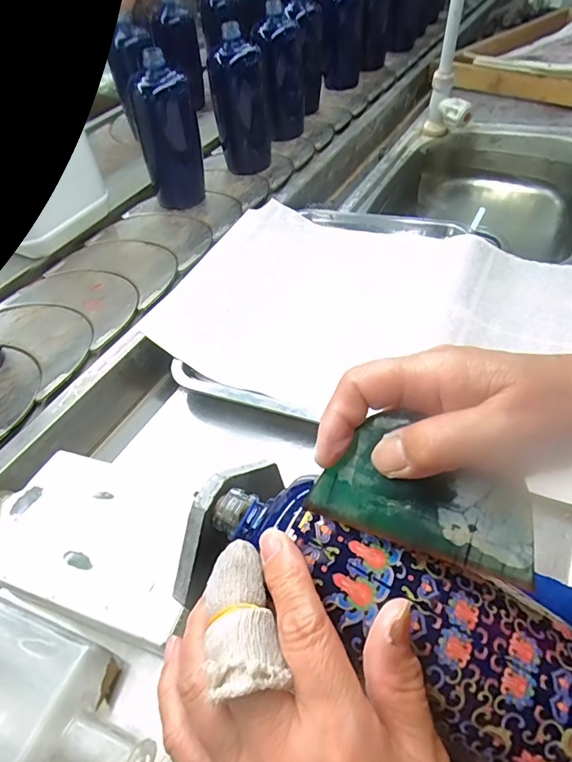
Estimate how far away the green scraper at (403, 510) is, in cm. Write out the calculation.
Edges: (313, 483), (534, 565)
Real size ≈ 10.5 cm
Apparent size = √((534 - 313)² + (565 - 483)²) = 236 px
Focal length ≈ 460 px
Depth = focal length · real size / apparent size = 460 · 10.5 / 236 = 20.5 cm
